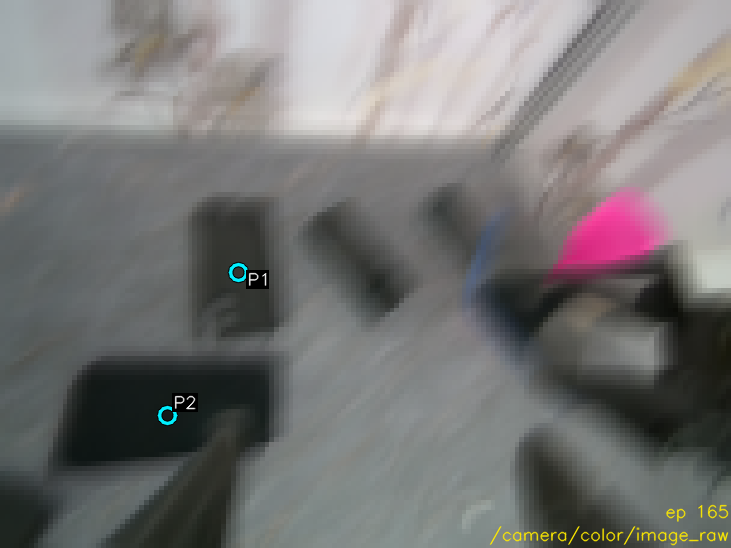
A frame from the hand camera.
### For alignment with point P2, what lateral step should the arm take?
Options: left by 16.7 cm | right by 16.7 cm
left by 16.7 cm

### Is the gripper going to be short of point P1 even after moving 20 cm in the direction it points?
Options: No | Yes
Yes

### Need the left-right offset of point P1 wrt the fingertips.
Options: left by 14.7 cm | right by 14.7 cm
left by 14.7 cm

